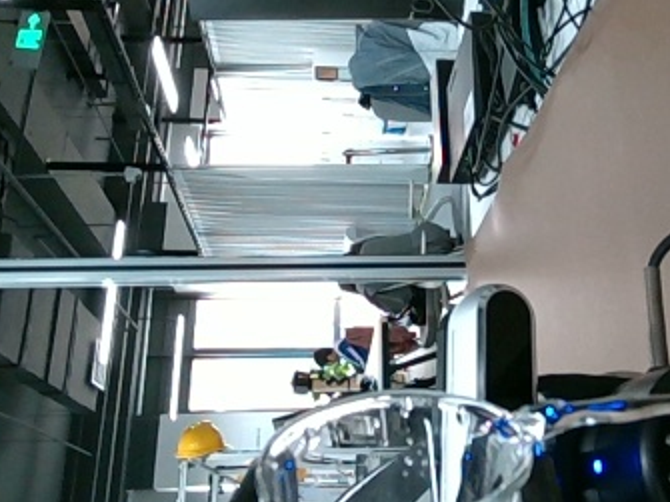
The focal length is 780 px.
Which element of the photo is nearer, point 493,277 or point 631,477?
point 631,477

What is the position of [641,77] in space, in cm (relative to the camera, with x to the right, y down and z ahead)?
(24.9, -14.2, 59.7)

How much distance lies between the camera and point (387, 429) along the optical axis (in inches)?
6.37

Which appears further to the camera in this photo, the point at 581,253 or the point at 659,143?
the point at 581,253

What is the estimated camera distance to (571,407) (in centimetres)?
27.7

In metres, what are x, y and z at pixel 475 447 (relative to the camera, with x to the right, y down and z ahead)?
(0.028, 0.039, 0.155)

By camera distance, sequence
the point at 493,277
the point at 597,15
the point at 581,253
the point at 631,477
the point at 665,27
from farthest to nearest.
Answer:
1. the point at 493,277
2. the point at 581,253
3. the point at 597,15
4. the point at 665,27
5. the point at 631,477

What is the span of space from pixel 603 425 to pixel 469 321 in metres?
0.06

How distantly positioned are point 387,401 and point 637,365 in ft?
1.70

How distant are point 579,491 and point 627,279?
38.5 cm

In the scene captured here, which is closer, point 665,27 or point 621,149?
point 665,27

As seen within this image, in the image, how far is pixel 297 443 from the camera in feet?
0.52

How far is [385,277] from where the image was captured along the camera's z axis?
1.38 metres

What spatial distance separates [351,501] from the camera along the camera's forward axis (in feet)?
0.53

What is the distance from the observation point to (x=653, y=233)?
580mm

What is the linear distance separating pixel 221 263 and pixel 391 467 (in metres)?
1.23

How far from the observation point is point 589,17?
724 millimetres

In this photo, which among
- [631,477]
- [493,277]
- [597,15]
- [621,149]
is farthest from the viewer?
[493,277]

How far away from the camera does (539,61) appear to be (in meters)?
0.91

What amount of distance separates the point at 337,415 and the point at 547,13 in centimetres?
86.1

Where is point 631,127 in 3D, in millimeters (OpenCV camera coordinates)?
(250, -105, 624)

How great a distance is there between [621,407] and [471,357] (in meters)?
0.06

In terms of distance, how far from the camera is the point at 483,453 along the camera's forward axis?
0.15 metres
